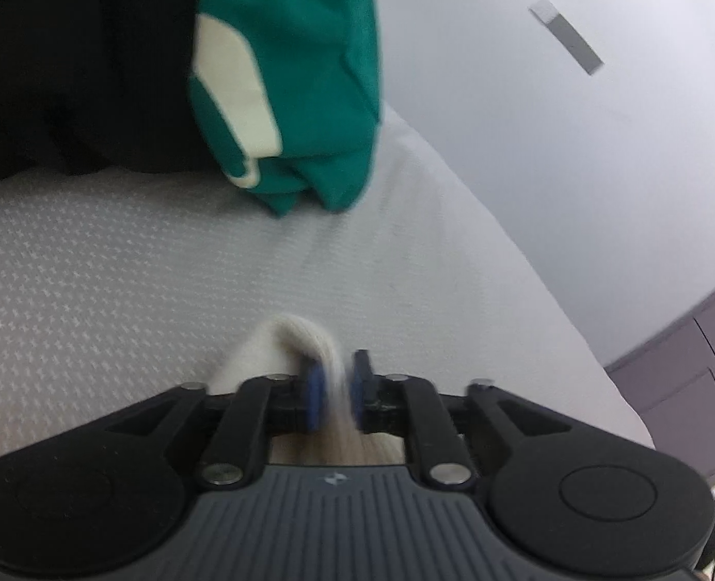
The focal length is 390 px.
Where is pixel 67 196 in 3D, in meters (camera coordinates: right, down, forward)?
(-0.147, -0.046, 0.151)

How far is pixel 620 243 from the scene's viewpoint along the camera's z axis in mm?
1352

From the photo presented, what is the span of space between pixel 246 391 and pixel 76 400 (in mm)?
84

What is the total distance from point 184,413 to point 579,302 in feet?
5.868

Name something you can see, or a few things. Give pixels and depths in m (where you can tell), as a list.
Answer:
- grey cabinet (689,358)
- green garment (297,74)
- white bed (80,280): 0.142 m
- cream garment (282,338)
- black garment (54,74): 0.090 m

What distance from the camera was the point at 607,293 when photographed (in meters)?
1.471

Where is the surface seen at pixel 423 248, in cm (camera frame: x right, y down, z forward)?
(6.3, -4.0, 36.9)

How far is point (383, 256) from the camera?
31.7 centimetres

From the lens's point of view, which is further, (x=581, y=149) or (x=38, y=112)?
(x=581, y=149)

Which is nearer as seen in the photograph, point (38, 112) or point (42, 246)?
point (38, 112)

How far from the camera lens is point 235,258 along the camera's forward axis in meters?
0.214

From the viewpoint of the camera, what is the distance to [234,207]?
0.233m

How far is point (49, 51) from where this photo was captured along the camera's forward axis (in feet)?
0.271

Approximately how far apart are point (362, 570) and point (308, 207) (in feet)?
0.867

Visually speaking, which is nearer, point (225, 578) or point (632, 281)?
point (225, 578)

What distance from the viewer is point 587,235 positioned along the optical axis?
139.1cm

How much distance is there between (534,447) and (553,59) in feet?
5.070

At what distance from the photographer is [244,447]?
6.9 centimetres
